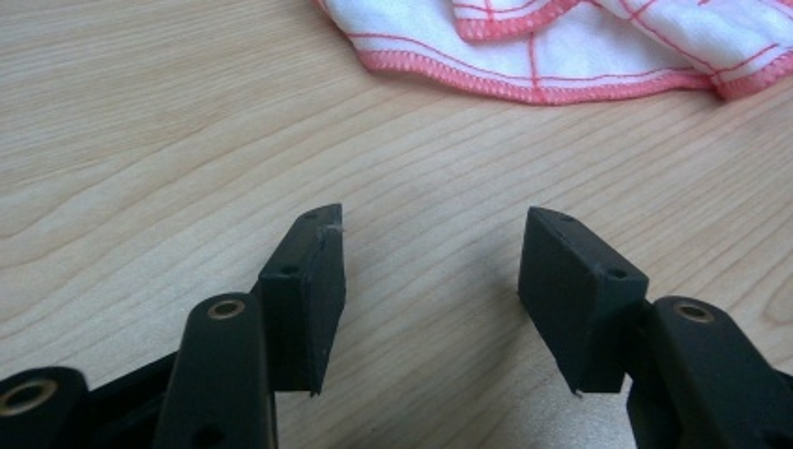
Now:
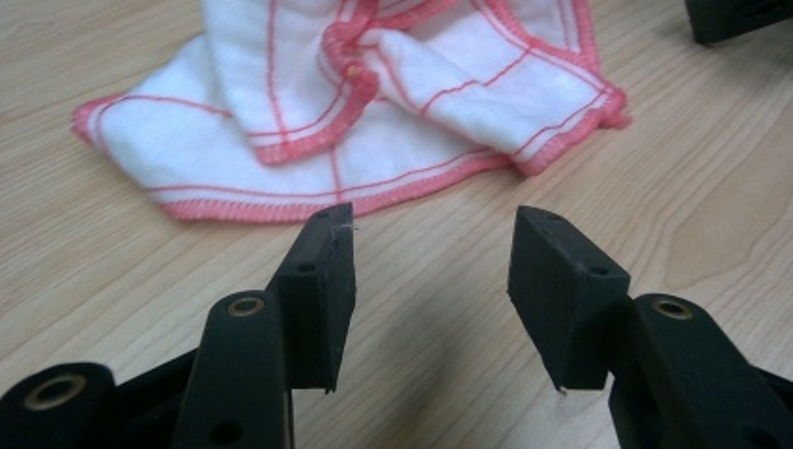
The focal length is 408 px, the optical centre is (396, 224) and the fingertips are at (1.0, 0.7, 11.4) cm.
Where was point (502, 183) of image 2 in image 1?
[699, 103]
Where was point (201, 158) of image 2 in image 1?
[412, 14]
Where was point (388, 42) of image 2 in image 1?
out of view
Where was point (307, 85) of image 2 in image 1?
out of view
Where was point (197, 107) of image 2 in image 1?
out of view
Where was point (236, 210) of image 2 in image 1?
[442, 70]
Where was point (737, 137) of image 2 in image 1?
out of view
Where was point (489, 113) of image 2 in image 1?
[718, 19]
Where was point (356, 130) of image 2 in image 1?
[557, 24]
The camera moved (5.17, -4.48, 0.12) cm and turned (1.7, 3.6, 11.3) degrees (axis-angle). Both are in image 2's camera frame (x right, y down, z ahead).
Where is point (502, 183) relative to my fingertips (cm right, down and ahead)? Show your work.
In image 1: (699, 103)
Lens distortion: small
Corrected for the turn = (699, 103) rotated by (-1.7, -3.6, -11.3) degrees = (632, 69)
Disparity in x = 632 - 502 = 130 px
Pixels from centre = 632 - 396 = 236 px
Depth = (focal length · move right - pixels from centre · move ahead) / disparity = (408 · 5.17 - 236 · 0.12) / 130 = (2109.36 - 28.32) / 130 = 2081.04 / 130 = 16.0 cm
Right of the camera = (x - centre x) · depth / focal length = (502 - 396) · 16.0 / 408 = 4.2 cm
Down from the camera = (y - centre y) · depth / focal length = (183 - 224) · 16.0 / 408 = -1.6 cm
From the fingertips = (right, down, depth) - fingertips = (4.2, -1.6, 16.0) - (1.0, 0.7, 11.4) = (3.2, -2.3, 4.6) cm
Between the fingers? no
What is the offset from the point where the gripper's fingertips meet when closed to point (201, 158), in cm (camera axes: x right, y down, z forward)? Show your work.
In image 1: (412, 14)
Lens distortion: small
Corrected for the turn = (412, 14) rotated by (-1.7, -3.6, -11.3) degrees = (347, 32)
Disparity in x = 347 - 201 = 146 px
Pixels from centre = 347 - 396 = -49 px
Depth = (focal length · move right - pixels from centre · move ahead) / disparity = (408 · 5.17 - (-49) · 0.12) / 146 = (2109.36 - (-5.88)) / 146 = 2115.24 / 146 = 14.5 cm
Right of the camera = (x - centre x) · depth / focal length = (201 - 396) · 14.5 / 408 = -6.9 cm
Down from the camera = (y - centre y) · depth / focal length = (158 - 224) · 14.5 / 408 = -2.3 cm
From the fingertips = (right, down, depth) - fingertips = (-6.9, -2.3, 14.5) - (1.0, 0.7, 11.4) = (-7.9, -3.0, 3.1) cm
Between the fingers? no
